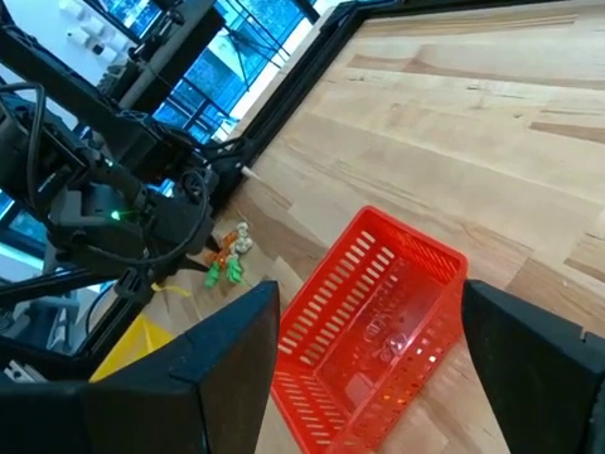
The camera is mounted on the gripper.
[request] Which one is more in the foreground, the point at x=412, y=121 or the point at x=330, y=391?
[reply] Pretty sure it's the point at x=330, y=391.
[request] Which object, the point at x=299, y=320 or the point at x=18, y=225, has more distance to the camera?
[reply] The point at x=18, y=225 is farther.
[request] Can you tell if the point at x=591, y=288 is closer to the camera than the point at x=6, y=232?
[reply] yep
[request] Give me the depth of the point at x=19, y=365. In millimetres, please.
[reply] Somewhere near 613 millimeters.
